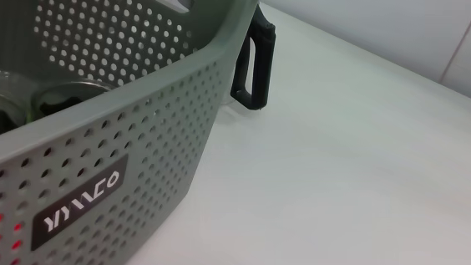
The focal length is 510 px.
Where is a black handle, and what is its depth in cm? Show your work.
Position in the image: (261, 31)
Opposite edges: (246, 107), (264, 16)
Size in pixels = sqrt((264 - 246)**2 + (107 - 16)**2) = 93 px
Actual size ~ 9.8 cm
Distance from the camera = focal length * actual size / size in pixels = 510 * 9.8 / 93 = 53.7 cm
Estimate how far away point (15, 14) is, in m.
0.443
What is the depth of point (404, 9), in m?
0.882
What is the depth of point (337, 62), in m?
0.797
